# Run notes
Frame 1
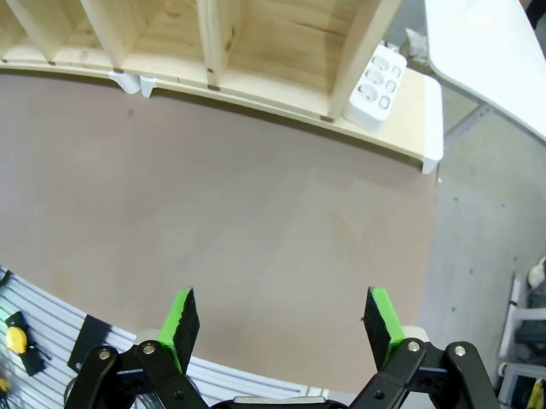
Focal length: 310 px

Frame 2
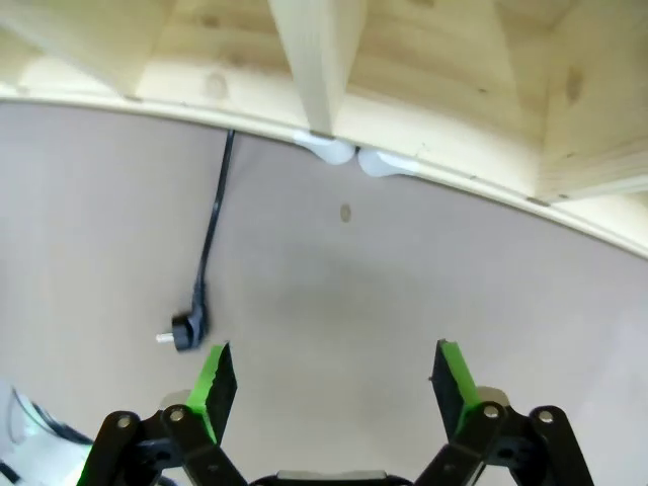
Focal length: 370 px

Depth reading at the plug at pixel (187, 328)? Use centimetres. 33.5 centimeters
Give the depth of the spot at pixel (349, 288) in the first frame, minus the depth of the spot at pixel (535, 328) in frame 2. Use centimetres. 13.9 centimeters
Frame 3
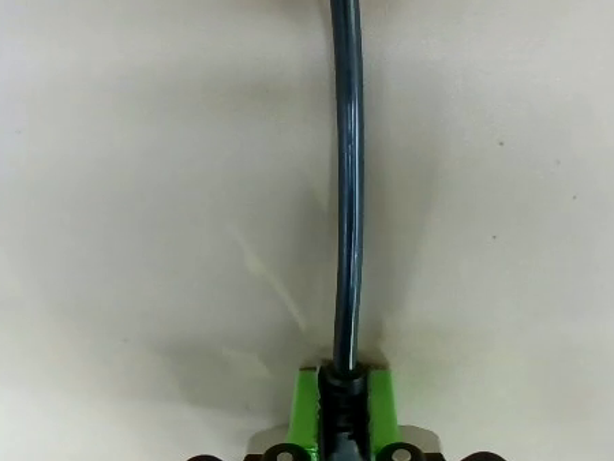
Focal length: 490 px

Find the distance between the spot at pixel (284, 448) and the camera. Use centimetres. 10.3 centimeters
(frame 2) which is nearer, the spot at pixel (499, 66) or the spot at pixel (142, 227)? The spot at pixel (499, 66)
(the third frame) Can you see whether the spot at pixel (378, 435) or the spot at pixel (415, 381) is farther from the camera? The spot at pixel (415, 381)
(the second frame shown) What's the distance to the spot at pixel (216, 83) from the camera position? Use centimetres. 28.0 centimeters
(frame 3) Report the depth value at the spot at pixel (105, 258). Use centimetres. 14.4 centimeters
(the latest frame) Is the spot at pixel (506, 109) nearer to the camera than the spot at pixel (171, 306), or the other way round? The spot at pixel (506, 109)
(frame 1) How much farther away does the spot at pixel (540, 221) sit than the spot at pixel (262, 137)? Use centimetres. 108.4 centimeters
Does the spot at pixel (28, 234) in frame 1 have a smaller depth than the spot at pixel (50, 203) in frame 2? No
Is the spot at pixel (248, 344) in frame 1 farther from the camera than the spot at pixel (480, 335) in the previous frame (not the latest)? Yes
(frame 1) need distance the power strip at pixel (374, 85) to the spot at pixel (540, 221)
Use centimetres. 208.8 centimeters
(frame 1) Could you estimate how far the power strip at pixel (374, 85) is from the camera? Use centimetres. 47.0 centimeters
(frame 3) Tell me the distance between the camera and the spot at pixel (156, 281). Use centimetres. 14.5 centimeters
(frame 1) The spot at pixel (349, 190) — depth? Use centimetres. 51.7 centimeters
